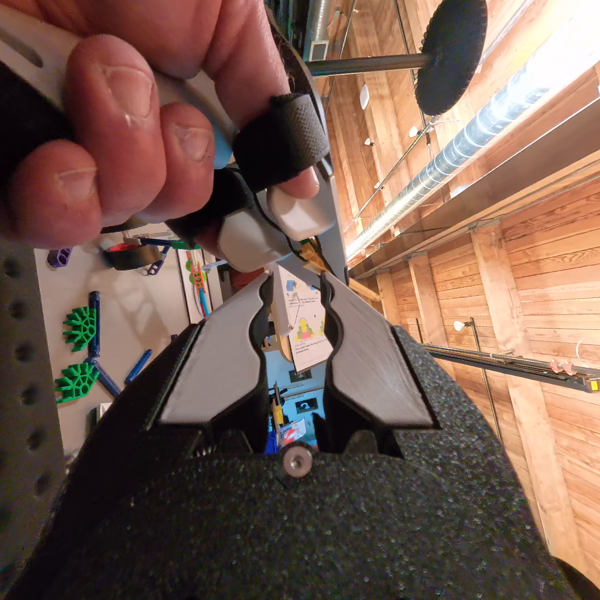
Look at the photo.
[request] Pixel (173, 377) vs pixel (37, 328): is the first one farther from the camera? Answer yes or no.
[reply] no
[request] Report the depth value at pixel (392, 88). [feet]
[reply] 12.9
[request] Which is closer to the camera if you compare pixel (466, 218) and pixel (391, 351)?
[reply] pixel (391, 351)
